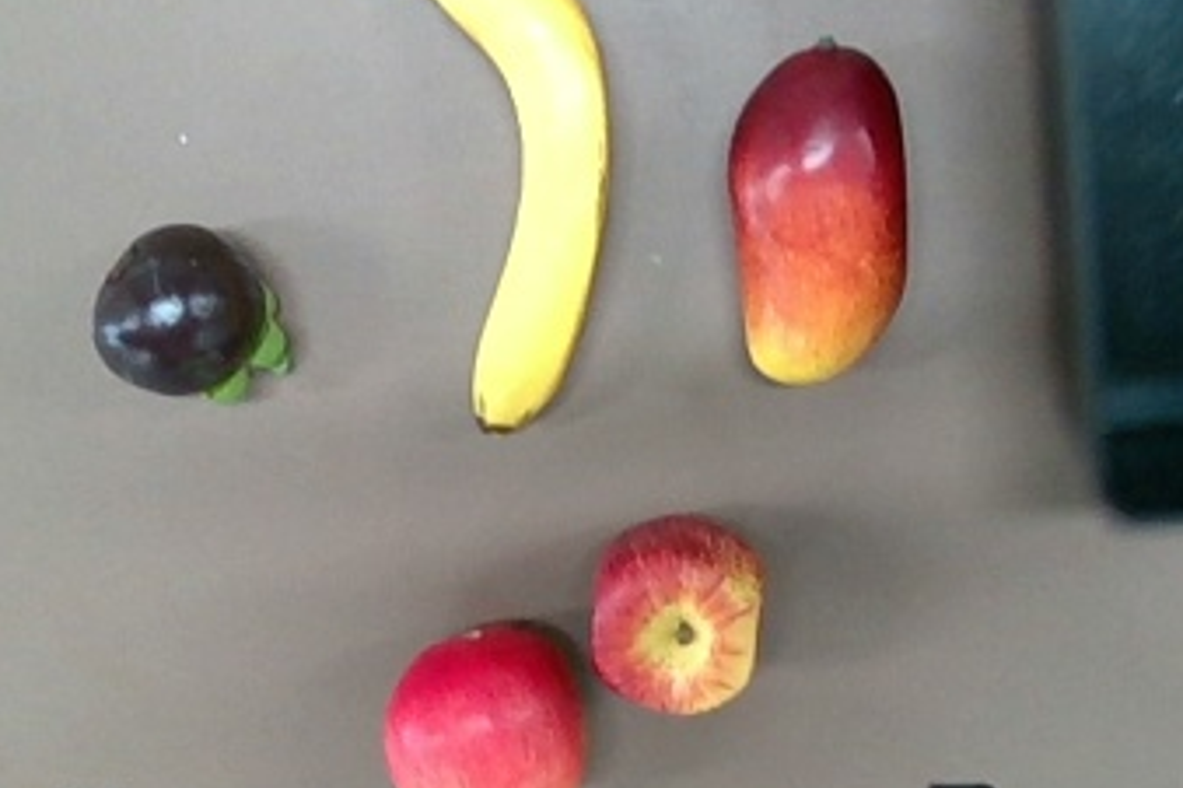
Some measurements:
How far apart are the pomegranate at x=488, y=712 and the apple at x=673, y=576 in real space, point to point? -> Approximately 8.3 cm
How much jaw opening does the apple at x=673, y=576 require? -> Approximately 5.9 cm
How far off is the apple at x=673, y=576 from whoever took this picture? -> Approximately 48.6 cm
